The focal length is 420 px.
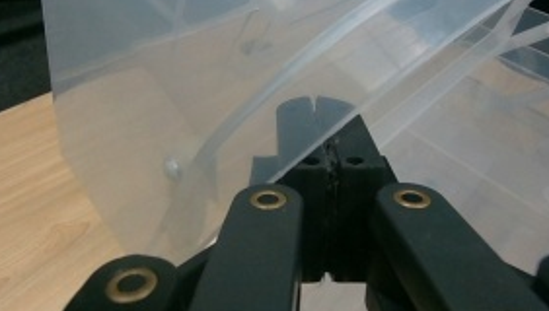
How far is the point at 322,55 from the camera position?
0.099 m

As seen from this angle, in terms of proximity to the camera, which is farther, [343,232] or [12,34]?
[12,34]

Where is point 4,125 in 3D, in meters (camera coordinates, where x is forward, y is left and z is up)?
(0.426, 0.271, 0.030)

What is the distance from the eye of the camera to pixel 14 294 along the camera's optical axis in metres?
0.310

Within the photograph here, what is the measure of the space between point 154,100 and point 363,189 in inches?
4.23

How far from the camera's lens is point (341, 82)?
0.320 feet

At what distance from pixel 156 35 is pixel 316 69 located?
0.076m

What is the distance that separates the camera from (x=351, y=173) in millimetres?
88

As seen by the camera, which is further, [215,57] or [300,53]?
[215,57]

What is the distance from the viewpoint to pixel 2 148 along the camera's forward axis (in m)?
0.405

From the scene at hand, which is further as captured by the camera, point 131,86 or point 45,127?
point 45,127

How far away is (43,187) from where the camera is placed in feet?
1.237

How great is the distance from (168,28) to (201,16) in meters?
0.022

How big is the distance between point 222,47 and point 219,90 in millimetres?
13

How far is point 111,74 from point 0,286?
8.82 inches

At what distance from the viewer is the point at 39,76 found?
148.9 cm

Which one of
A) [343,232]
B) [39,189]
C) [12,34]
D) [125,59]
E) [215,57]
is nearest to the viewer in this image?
[343,232]

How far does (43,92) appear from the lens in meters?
1.435

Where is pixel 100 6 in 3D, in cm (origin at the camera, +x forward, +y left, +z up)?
(17.1, 7.1, 6.1)

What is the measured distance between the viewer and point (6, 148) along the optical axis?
0.405 metres

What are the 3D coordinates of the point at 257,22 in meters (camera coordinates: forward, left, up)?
(0.110, 0.004, 0.035)

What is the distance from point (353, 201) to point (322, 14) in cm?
4.6

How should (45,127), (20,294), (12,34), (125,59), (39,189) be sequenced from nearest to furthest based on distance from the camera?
(125,59) < (20,294) < (39,189) < (45,127) < (12,34)
